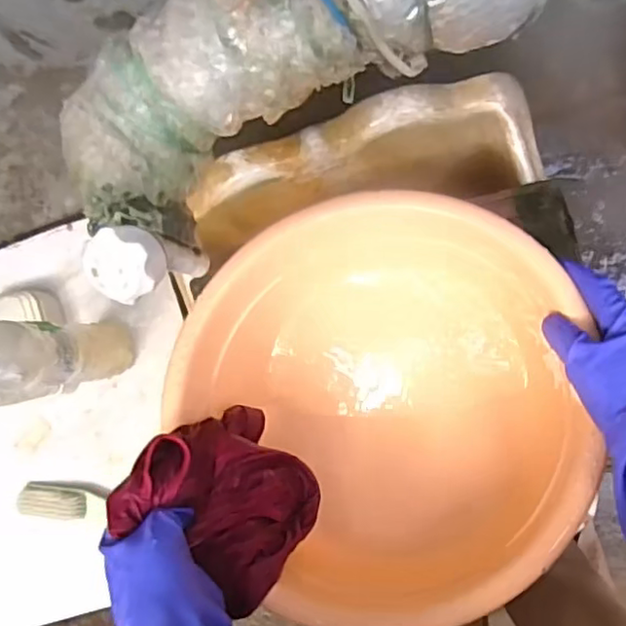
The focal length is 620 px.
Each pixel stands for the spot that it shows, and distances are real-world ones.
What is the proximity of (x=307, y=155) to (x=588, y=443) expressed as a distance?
36.3 centimetres

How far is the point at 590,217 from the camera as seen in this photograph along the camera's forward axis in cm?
100.2

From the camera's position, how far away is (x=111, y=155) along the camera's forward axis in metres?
0.398

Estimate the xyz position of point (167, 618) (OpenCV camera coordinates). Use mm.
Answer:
(-93, 198, 391)

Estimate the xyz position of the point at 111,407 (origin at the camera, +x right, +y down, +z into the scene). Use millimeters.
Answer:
(-237, 118, 774)

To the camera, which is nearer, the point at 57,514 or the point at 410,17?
the point at 410,17

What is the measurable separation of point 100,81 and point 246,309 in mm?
245

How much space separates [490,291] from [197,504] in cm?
31.1

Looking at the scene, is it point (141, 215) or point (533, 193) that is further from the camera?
point (533, 193)

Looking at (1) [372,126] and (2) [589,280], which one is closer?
(2) [589,280]

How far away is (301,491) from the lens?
52.9cm

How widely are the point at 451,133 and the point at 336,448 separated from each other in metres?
0.338

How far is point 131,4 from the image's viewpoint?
432mm

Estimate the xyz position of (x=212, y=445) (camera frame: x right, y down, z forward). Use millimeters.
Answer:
(-78, 108, 501)

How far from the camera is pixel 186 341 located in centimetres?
55.5

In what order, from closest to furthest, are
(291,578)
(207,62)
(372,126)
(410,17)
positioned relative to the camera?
(410,17) < (207,62) < (291,578) < (372,126)

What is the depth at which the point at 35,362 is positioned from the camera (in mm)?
604

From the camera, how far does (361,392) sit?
2.048 ft

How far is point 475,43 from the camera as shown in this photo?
1.139 feet

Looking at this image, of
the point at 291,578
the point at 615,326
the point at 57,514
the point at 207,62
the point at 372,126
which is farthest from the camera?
the point at 57,514

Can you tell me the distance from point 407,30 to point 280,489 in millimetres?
346

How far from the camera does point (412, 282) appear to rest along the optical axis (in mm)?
587

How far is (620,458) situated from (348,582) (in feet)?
1.174
